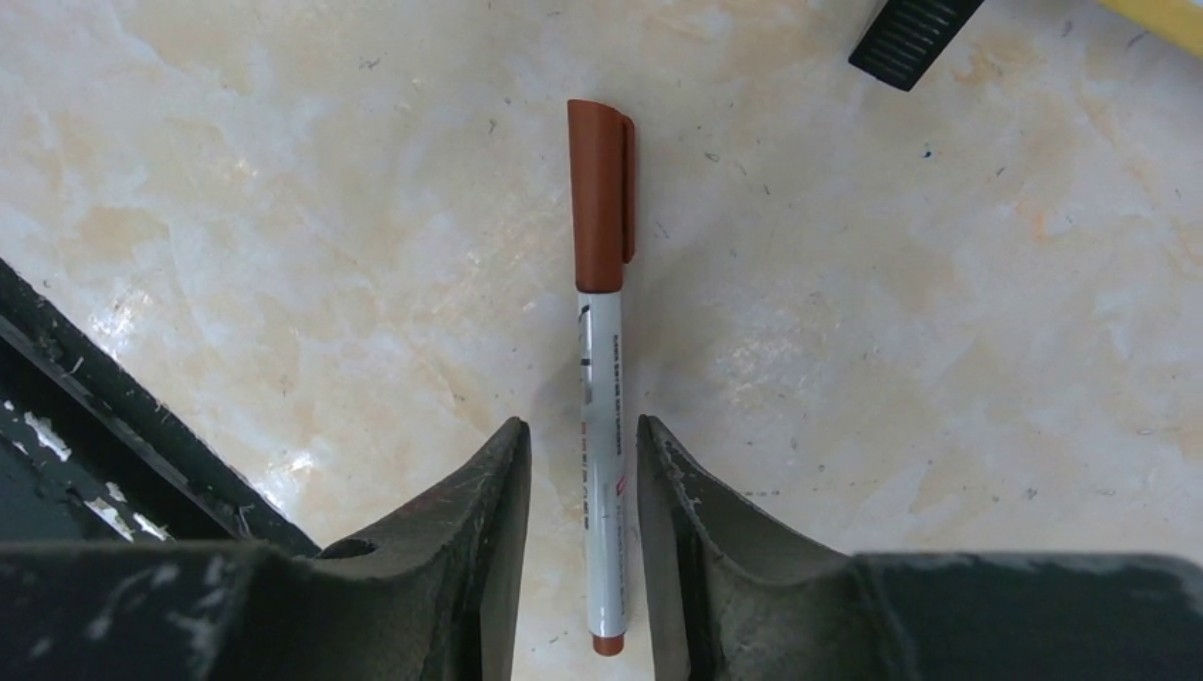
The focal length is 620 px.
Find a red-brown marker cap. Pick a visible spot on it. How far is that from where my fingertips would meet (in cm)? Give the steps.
Where the fingertips would meet: at (585, 429), depth ≈ 14.9 cm
Red-brown marker cap: at (599, 126), depth ≈ 13.1 cm
Forward = object depth - fingertip depth = 13.1 - 14.9 = -1.8 cm
Right of the fingertips ≈ 0.3 cm
Down from the fingertips ≈ -6.7 cm
Distance = √(forward² + right² + down²) = √((-1.8)² + 0.3² + (-6.7)²) = 6.9 cm
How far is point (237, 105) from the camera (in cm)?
14.5
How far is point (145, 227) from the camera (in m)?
0.154
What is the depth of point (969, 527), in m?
0.159
